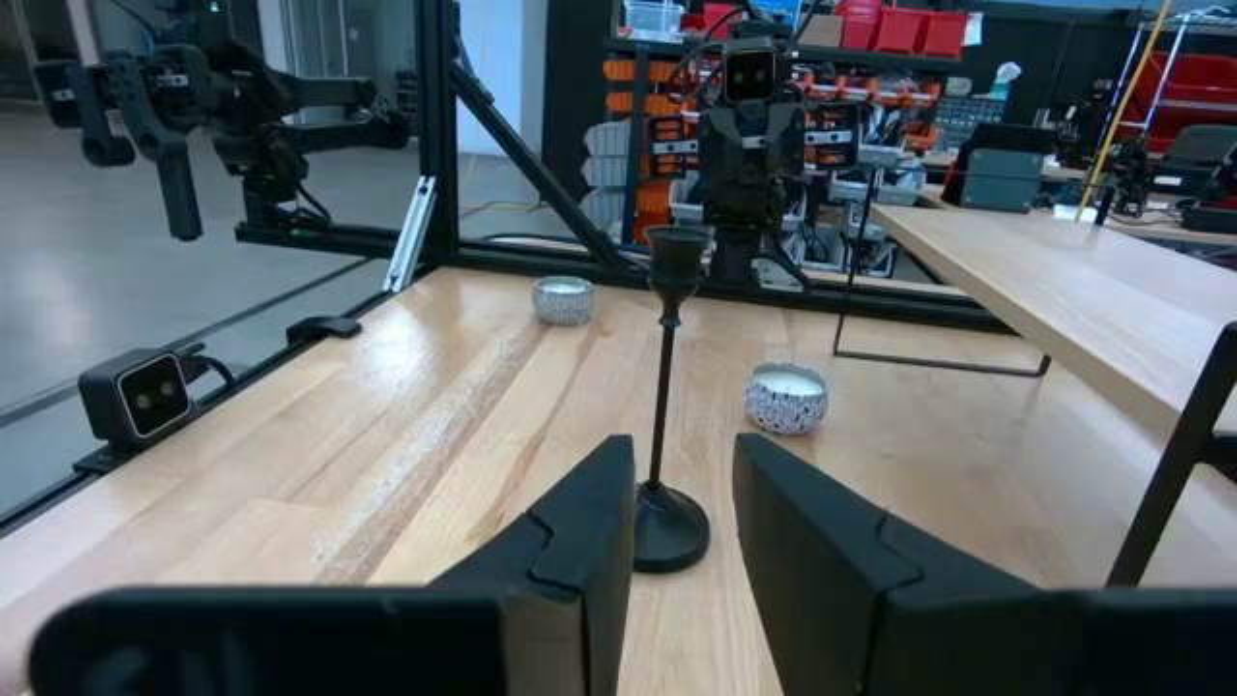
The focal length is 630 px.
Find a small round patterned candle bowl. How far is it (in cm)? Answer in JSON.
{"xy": [787, 389], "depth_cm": 45.1}
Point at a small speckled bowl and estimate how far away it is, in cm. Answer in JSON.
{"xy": [561, 290], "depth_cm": 62.1}
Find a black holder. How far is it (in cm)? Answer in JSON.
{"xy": [671, 521], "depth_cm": 34.5}
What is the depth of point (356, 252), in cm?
79.4
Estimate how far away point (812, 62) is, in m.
2.083
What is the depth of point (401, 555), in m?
0.317
